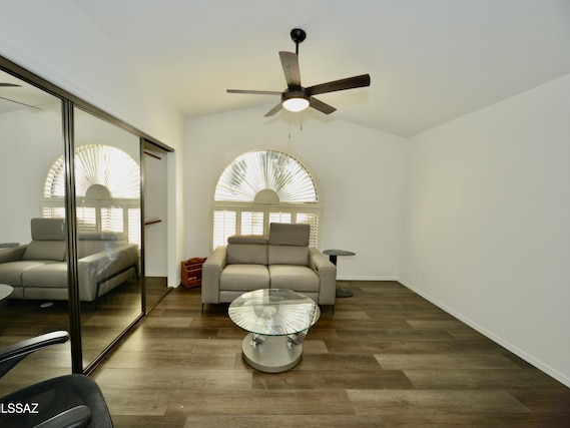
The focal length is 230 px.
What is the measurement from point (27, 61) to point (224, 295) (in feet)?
8.07

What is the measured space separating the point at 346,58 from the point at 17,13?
2352 mm

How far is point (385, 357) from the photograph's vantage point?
2136mm

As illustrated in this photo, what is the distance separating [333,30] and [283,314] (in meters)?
2.43

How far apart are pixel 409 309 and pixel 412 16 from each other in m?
3.10

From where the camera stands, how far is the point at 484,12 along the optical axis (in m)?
1.58

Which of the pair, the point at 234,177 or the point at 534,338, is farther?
the point at 234,177

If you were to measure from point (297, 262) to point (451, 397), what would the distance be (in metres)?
1.99

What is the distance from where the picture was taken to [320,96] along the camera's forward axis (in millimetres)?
3119

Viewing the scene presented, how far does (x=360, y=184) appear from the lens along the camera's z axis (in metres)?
4.02

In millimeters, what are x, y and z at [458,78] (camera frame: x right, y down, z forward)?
(1625, -1278, 2284)

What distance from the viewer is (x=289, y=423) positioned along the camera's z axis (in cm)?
144

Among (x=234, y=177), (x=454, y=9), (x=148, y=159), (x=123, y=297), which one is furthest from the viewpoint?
(x=234, y=177)

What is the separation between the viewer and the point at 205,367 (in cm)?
185

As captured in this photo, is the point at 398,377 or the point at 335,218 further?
the point at 335,218

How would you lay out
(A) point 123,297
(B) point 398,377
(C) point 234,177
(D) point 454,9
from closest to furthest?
1. (D) point 454,9
2. (B) point 398,377
3. (A) point 123,297
4. (C) point 234,177

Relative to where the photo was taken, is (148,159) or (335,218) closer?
(148,159)

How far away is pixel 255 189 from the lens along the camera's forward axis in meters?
3.87

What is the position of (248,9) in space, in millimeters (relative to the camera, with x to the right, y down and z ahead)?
(-269, -1475, 1648)

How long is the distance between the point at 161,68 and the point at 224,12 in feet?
3.23

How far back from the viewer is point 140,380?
1678 mm

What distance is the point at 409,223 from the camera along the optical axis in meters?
3.90

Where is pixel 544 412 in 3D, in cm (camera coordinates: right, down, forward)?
(178, 137, 170)
